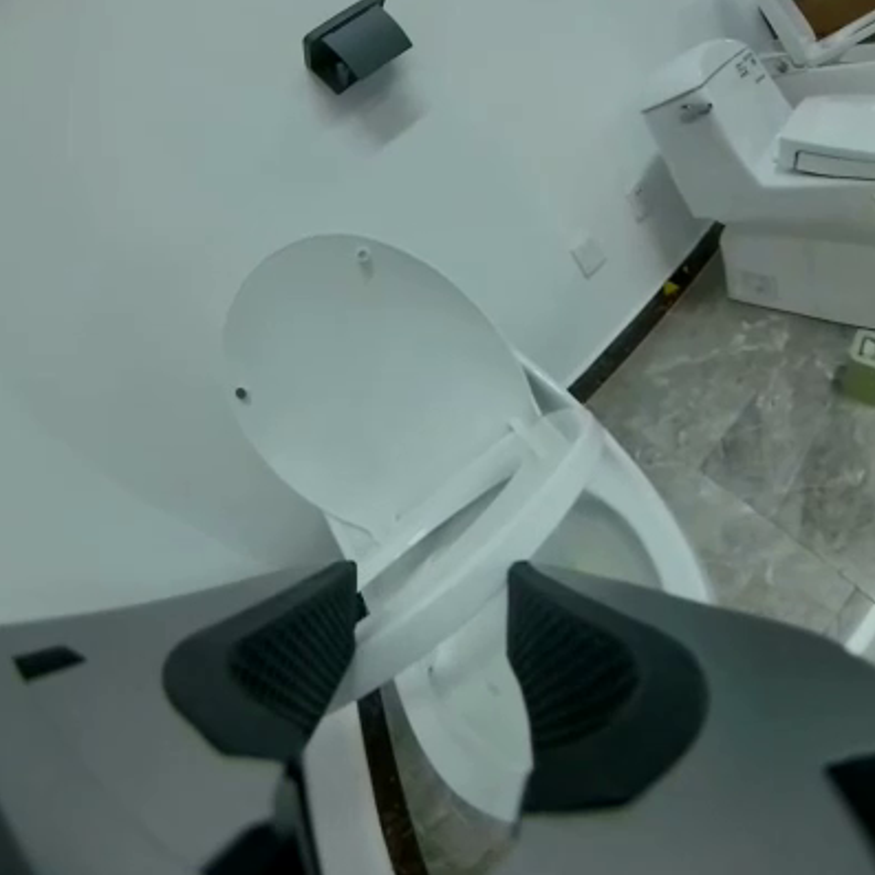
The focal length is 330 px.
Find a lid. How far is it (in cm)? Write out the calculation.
Position in the image: (369, 377)
Endpoints: (276, 253), (444, 480)
Apparent span = √((444 − 276)² + (480 − 253)²) = 282 px
Real span ≈ 37.7 cm
Distance = focal length × real span / apparent span = 330 × 37.7 / 282 = 44.1 cm
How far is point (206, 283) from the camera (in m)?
0.58
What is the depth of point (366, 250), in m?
0.36
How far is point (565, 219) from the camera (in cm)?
72.7
